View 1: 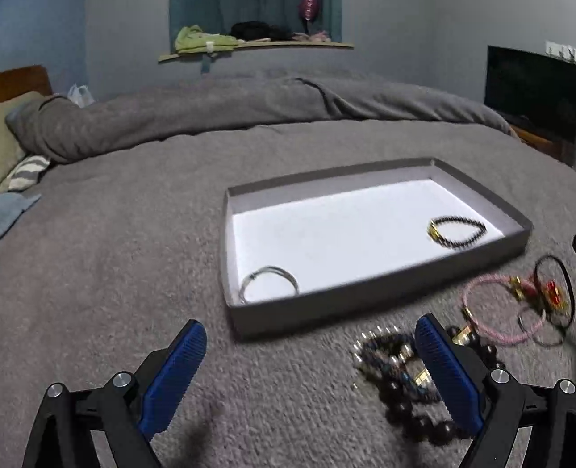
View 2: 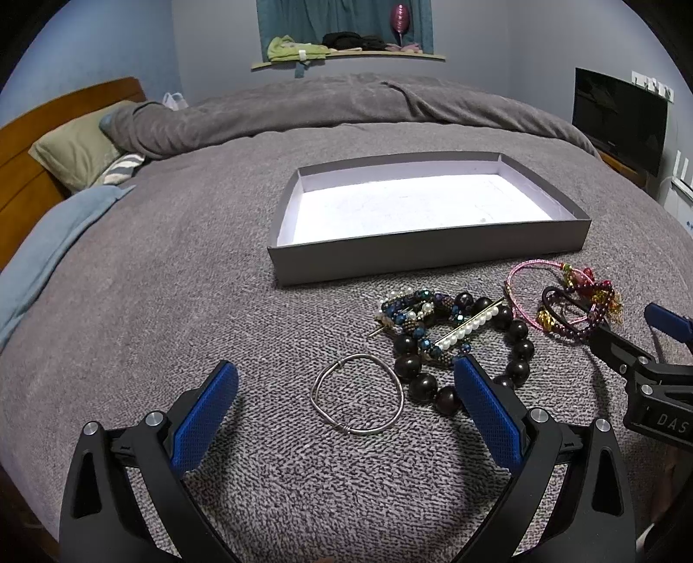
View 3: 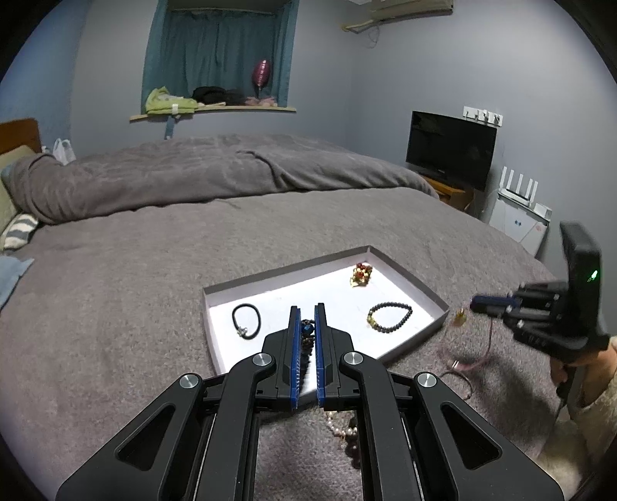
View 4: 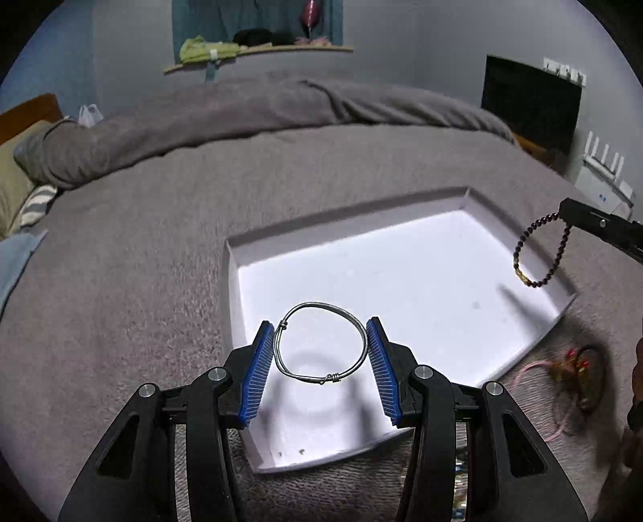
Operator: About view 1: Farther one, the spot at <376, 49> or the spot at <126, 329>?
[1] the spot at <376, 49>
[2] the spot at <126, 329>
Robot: [1]
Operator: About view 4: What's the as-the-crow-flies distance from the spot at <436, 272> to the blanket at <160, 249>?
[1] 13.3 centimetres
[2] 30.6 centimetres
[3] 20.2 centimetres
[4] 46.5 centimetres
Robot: [2]
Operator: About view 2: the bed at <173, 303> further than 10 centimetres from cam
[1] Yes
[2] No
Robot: [1]
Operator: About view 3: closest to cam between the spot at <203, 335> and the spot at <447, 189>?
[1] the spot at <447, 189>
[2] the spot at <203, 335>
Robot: [2]
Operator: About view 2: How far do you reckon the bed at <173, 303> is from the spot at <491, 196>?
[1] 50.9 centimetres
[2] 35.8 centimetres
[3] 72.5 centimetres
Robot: [2]
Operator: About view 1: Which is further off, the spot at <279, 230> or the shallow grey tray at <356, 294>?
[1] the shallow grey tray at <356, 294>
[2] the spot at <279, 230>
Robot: [2]
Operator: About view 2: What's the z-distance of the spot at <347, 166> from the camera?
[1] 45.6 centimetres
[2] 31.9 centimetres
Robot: [2]
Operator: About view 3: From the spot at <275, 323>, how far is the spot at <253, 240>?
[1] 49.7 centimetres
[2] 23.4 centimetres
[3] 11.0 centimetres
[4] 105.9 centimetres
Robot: [2]
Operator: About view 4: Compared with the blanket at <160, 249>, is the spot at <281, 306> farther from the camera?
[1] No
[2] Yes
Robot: [1]
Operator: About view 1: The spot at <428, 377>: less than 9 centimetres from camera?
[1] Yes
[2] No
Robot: [2]
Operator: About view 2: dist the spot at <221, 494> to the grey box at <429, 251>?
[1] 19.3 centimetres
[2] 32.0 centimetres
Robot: [1]
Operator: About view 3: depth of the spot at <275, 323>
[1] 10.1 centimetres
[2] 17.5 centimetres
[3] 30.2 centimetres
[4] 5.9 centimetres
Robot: [3]
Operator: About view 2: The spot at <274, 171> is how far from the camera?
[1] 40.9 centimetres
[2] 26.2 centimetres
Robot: [1]
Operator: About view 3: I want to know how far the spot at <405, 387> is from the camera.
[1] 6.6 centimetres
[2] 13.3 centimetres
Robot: [1]
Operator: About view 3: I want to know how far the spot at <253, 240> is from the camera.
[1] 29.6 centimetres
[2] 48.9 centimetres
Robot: [2]
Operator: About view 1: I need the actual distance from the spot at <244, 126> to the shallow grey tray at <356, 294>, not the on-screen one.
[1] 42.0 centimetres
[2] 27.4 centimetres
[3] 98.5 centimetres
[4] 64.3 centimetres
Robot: [4]
